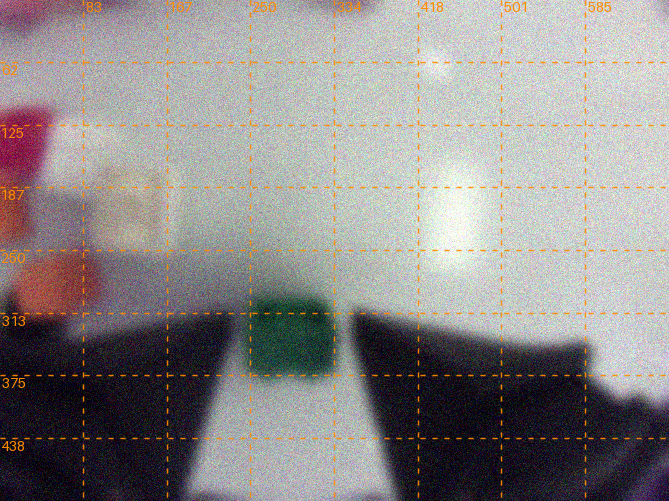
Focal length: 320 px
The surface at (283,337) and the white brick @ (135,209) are 72 mm apart.
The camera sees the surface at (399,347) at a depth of 83 mm.
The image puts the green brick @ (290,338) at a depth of 111 mm.
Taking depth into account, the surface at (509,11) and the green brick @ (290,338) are 214 mm apart.
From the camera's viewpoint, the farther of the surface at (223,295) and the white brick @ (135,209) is the surface at (223,295).
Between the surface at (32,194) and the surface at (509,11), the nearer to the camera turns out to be the surface at (32,194).
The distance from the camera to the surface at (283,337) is 111 mm.
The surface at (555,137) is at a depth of 143 mm.
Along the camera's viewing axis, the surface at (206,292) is 126 mm out.
